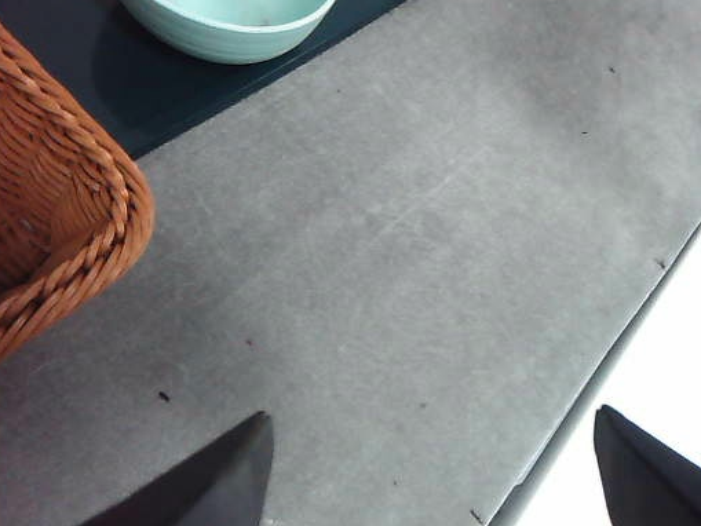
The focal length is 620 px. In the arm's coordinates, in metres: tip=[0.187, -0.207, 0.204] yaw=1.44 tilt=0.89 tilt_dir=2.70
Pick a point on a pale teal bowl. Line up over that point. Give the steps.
Pale teal bowl: at (227, 3)
Where the gripper would land: (292, 520)
Offset right in the picture ~ -0.066 m
Offset up in the picture ~ 0.273 m
Picture right, in the arm's axes = (cos(yaw), sin(yaw)) = (cos(1.44), sin(1.44)) = (0.130, 0.991)
Picture up, in the arm's axes = (-sin(yaw), cos(yaw)) = (-0.991, 0.130)
Move = offset right * picture right + offset up * picture up = -0.066 * (0.130, 0.991) + 0.273 * (-0.991, 0.130) = (-0.279, -0.030) m
Target = tip + move = (0.187, -0.207) + (-0.279, -0.030) = (-0.092, -0.237) m
Length of the move = sqrt((-0.279)**2 + (-0.030)**2) = 0.281 m
Lined up already (within 0.02 m)? 0.281 >= 0.02, so no
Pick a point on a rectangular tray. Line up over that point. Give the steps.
Rectangular tray: at (148, 92)
Where the gripper would land: (292, 520)
Offset right in the picture ~ -0.095 m
Offset up in the picture ~ 0.198 m
Picture right, in the arm's axes = (cos(yaw), sin(yaw)) = (cos(1.44), sin(1.44)) = (0.130, 0.991)
Picture up, in the arm's axes = (-sin(yaw), cos(yaw)) = (-0.991, 0.130)
Move = offset right * picture right + offset up * picture up = -0.095 * (0.130, 0.991) + 0.198 * (-0.991, 0.130) = (-0.209, -0.068) m
Target = tip + move = (0.187, -0.207) + (-0.209, -0.068) = (-0.022, -0.275) m
Length of the move = sqrt((-0.209)**2 + (-0.068)**2) = 0.220 m
Lined up already (within 0.02 m)? 0.220 >= 0.02, so no
